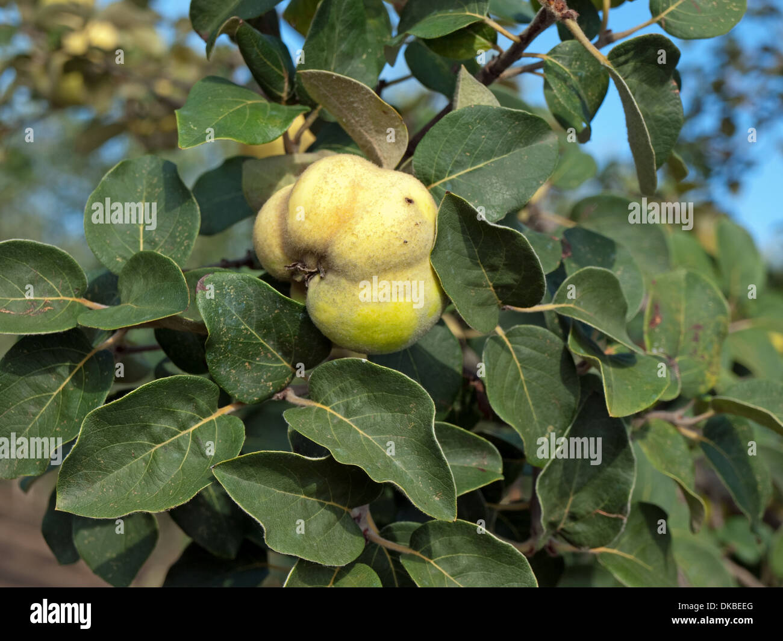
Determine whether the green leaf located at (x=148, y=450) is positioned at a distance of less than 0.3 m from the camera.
No
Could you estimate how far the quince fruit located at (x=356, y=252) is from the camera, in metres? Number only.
0.404
